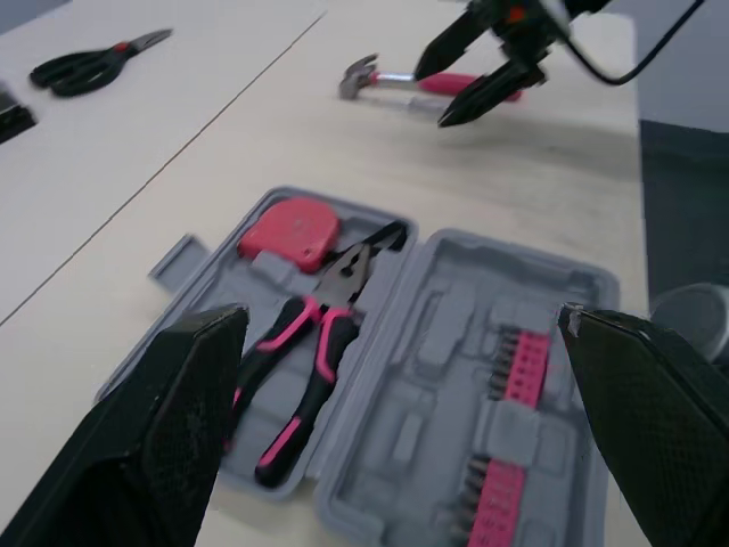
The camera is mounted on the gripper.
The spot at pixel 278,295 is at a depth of 28.5 cm.
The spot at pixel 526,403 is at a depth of 22.2 cm.
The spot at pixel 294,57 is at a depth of 52.6 cm.
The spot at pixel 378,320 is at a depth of 25.7 cm.
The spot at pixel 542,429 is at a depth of 22.1 cm.
